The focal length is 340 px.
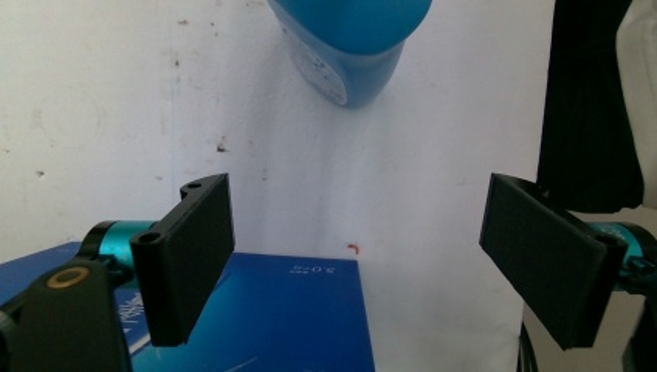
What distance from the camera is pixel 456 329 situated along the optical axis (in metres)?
0.285

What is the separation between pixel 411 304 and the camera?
11.18 inches

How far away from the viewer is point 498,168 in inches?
10.65

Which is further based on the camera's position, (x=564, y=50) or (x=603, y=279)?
(x=564, y=50)

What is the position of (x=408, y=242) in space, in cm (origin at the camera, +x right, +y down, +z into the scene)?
(6.6, 4.7, 27.8)

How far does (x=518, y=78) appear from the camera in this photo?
0.262m

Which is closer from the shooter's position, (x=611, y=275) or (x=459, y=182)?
(x=611, y=275)

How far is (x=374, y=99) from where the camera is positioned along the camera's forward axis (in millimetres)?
263

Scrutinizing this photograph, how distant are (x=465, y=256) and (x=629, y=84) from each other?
0.282m

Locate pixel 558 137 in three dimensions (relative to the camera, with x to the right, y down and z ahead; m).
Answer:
(0.270, -0.057, 0.392)

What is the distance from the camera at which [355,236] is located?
279 mm

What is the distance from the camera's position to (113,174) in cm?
27.9

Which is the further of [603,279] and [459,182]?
[459,182]

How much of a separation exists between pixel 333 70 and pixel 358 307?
0.438 ft

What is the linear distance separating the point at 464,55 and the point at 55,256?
0.345m

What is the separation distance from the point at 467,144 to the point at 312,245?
15.0 centimetres

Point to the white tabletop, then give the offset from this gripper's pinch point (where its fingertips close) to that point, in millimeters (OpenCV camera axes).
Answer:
[101,117], offset (-197, -64, 161)

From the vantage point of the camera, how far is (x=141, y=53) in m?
0.268
